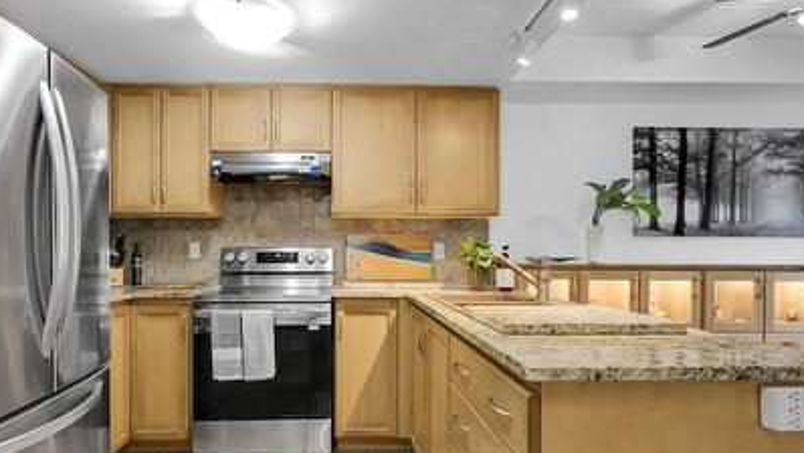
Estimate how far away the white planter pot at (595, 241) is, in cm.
365.0
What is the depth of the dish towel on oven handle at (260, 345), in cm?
301.4
